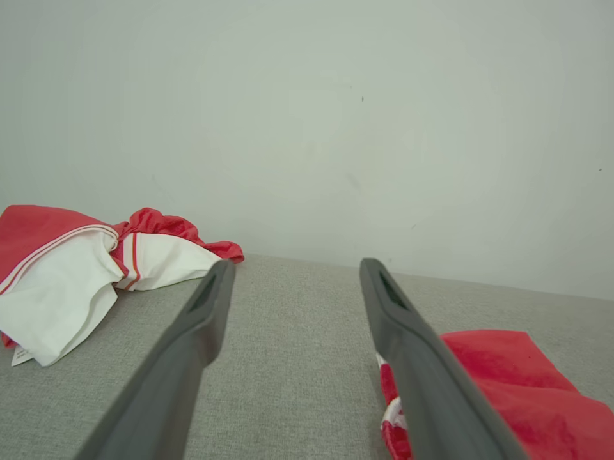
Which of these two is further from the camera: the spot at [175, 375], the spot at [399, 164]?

the spot at [399, 164]

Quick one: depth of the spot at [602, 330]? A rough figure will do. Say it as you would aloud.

four hundred three millimetres

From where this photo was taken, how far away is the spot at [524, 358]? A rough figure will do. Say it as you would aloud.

two hundred fifty-four millimetres

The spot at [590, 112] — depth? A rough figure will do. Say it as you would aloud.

six hundred ten millimetres

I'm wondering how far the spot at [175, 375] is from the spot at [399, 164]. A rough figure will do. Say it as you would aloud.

six hundred twelve millimetres

